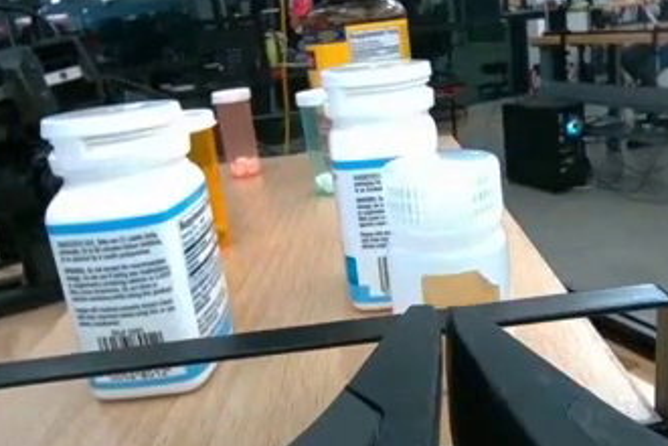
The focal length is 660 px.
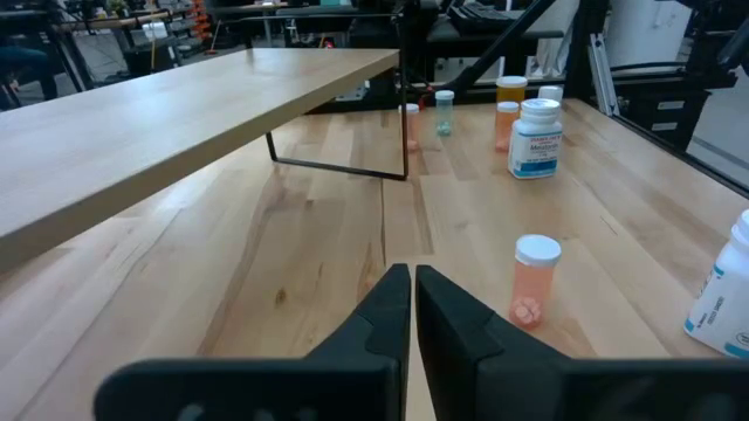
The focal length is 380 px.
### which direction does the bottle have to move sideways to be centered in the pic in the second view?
left

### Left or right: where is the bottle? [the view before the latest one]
left

